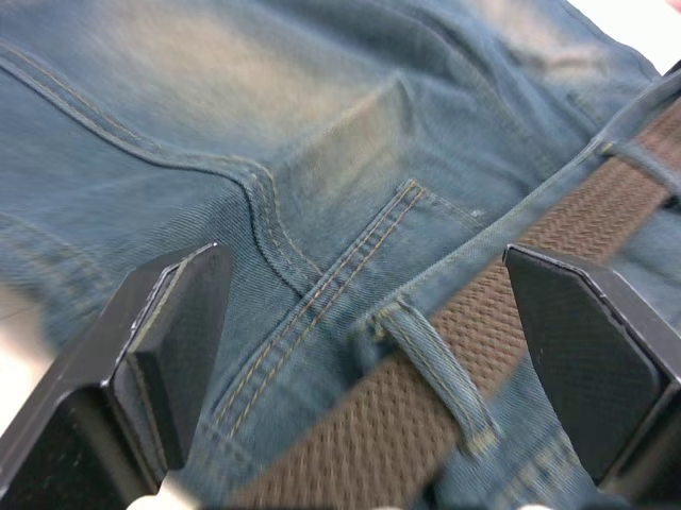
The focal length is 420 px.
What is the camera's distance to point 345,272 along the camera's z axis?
169mm

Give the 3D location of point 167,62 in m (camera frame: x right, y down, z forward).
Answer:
(-0.083, -0.091, 0.198)

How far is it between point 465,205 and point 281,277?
10.5 cm

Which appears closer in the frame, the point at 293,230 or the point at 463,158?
the point at 293,230

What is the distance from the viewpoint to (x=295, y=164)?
185 millimetres

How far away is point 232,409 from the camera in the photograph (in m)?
0.136

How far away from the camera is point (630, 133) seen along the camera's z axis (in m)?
0.257

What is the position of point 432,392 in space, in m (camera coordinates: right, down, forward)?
(0.029, 0.044, 0.131)

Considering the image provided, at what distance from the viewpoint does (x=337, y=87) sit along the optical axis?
0.232 m

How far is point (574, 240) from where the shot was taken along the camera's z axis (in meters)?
0.179

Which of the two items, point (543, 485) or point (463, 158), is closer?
point (543, 485)

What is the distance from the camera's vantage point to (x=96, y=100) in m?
0.175

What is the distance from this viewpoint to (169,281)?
72 mm

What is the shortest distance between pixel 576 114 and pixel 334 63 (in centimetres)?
16.3

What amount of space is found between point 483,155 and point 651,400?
0.198 m

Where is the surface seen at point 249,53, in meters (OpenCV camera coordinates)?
(-0.048, -0.106, 0.221)

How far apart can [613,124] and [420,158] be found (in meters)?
0.137

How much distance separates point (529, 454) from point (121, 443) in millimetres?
128

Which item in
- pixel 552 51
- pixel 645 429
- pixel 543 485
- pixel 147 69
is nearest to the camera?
pixel 645 429

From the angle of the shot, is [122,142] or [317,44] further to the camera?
[317,44]

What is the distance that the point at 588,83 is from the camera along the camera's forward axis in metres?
0.300

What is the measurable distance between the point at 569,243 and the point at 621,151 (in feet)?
0.345

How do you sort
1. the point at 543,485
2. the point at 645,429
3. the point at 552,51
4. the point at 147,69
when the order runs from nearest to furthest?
the point at 645,429, the point at 543,485, the point at 147,69, the point at 552,51
